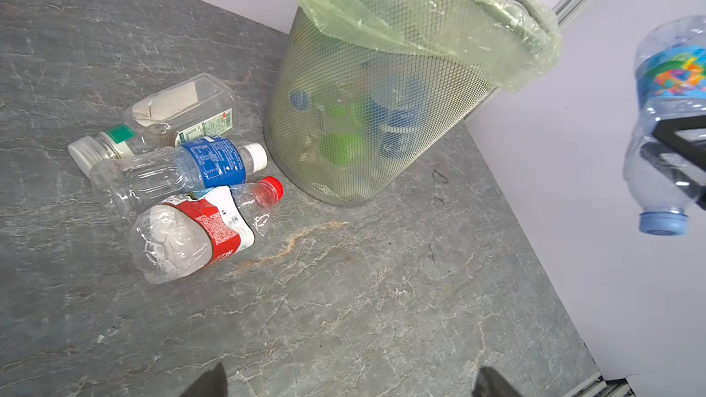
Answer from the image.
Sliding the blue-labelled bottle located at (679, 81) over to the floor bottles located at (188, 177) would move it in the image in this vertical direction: down.
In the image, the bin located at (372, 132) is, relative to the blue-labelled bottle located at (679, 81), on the left.
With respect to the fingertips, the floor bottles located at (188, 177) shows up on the left side of the frame.
